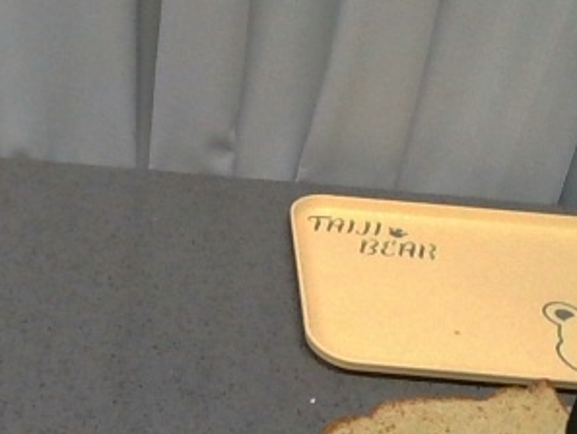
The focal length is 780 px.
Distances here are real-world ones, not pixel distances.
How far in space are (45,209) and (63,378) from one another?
0.224 meters

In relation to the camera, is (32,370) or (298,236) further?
(298,236)

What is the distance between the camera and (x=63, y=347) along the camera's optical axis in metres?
0.511

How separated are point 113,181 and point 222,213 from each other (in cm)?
11.1

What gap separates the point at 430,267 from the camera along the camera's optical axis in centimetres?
66.0

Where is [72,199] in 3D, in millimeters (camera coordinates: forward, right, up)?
(689, -196, 16)

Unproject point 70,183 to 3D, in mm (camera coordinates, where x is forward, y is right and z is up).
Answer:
(714, -204, 31)

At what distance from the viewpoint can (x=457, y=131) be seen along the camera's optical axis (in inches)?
29.54

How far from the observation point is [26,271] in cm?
58.2

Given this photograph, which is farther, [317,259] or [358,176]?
[358,176]

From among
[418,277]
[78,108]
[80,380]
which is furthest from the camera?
[78,108]

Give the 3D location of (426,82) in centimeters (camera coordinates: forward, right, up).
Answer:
(72.3, 12.0, 11.8)

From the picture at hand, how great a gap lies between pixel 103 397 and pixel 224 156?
0.327m

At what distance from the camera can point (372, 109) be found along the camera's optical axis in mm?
722

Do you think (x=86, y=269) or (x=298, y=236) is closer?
(x=86, y=269)

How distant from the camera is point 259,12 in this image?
0.680 m

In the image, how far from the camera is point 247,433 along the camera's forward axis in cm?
46.8

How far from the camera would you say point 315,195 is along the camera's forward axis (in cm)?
71.8

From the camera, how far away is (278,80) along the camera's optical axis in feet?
2.324

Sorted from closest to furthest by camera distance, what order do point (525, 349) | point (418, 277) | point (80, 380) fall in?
point (80, 380), point (525, 349), point (418, 277)

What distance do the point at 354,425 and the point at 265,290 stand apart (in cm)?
22.5

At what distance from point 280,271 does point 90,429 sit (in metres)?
0.231

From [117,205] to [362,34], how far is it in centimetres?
25.7
